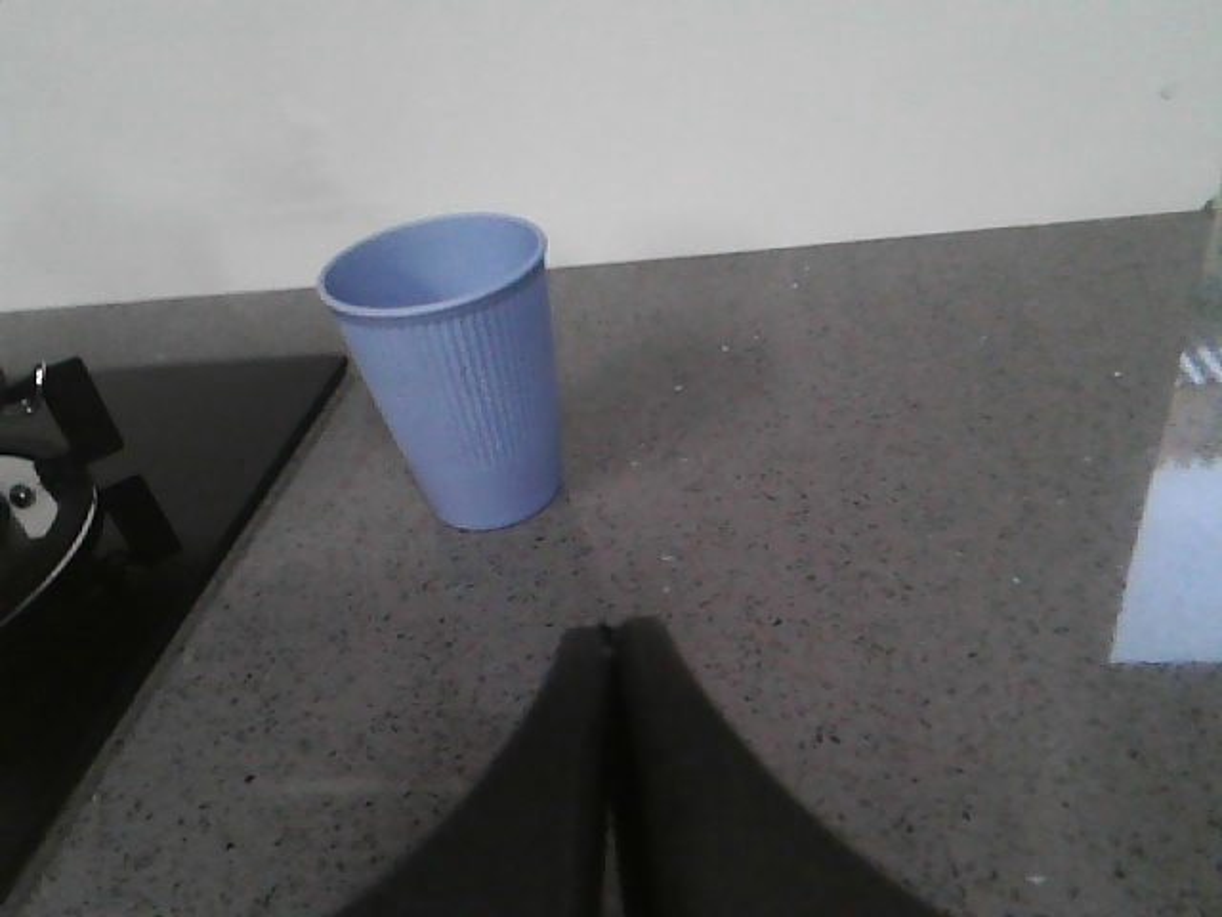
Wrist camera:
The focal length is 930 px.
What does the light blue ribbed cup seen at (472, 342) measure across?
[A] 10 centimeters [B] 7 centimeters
B
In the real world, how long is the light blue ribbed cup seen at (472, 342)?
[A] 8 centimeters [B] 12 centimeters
B
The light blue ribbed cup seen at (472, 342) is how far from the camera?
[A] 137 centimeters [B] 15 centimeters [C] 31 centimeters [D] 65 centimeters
C
